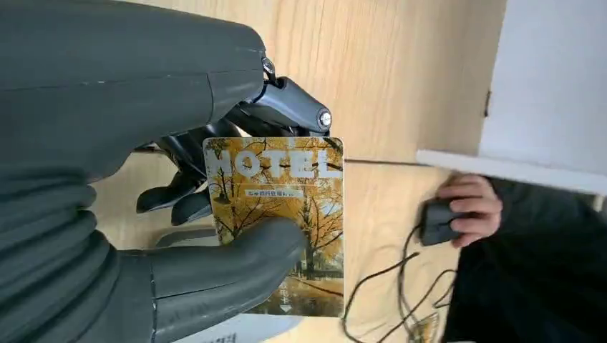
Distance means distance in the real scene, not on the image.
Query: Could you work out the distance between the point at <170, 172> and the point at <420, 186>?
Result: 29.0 centimetres.
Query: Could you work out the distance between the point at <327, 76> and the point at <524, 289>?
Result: 68.4 centimetres.
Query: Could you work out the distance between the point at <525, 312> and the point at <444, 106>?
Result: 55.7 centimetres.
